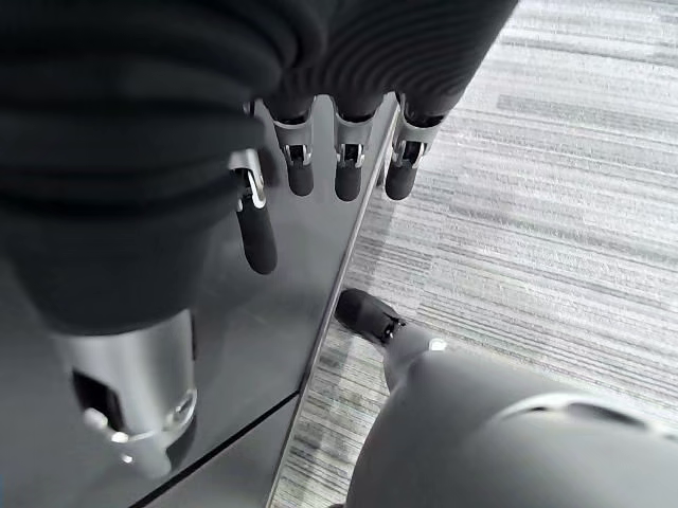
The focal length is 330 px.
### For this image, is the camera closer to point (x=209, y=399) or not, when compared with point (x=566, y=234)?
Yes.

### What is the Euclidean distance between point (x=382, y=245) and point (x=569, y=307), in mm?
304 millimeters.

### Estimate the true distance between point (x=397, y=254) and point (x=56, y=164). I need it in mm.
565 millimeters.

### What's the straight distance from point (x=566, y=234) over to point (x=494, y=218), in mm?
110 millimeters.

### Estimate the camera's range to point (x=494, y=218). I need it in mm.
564 millimeters.

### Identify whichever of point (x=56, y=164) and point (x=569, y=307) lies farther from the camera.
Point (x=569, y=307).

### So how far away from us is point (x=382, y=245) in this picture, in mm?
598 millimeters.

